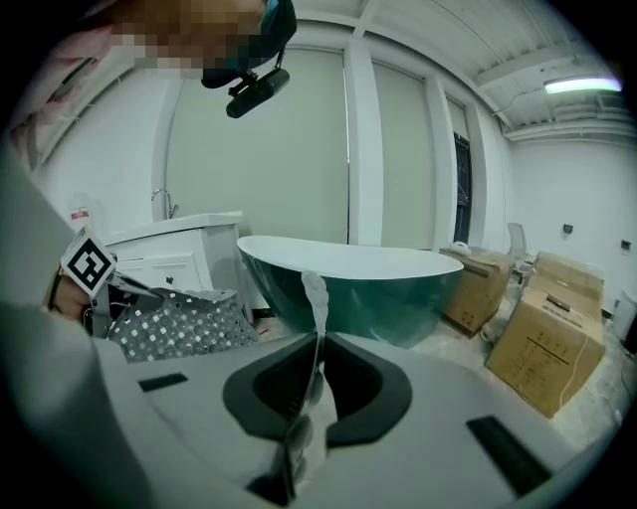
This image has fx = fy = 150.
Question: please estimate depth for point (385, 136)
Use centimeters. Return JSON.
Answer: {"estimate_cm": 107.4}

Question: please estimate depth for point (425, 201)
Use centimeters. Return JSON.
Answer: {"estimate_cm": 131.5}

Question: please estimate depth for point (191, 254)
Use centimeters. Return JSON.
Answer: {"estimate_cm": 53.1}

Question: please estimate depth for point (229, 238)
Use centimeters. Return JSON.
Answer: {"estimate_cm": 86.7}

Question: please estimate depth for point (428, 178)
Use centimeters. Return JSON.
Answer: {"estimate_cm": 125.7}

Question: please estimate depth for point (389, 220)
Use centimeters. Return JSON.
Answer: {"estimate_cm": 129.0}

